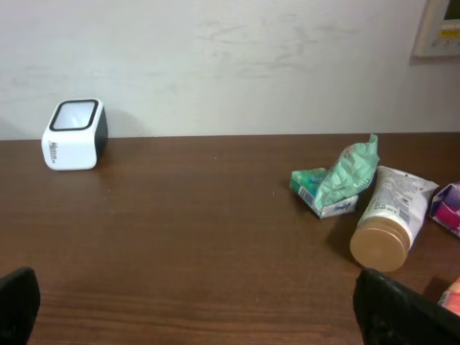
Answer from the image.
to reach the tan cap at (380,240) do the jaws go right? yes
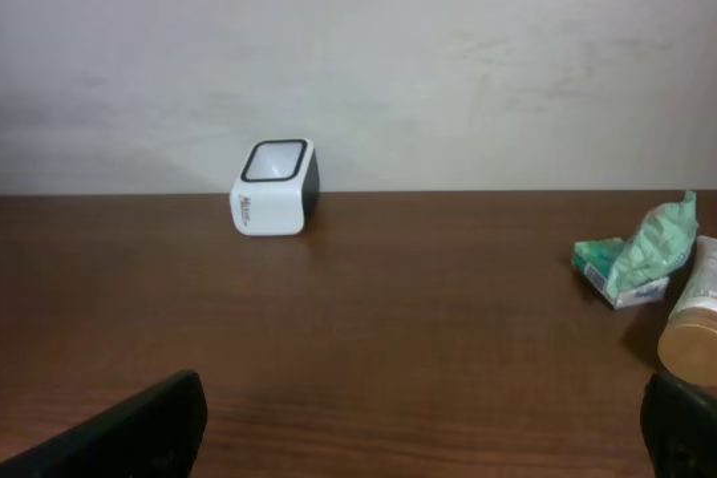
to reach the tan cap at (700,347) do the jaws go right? yes
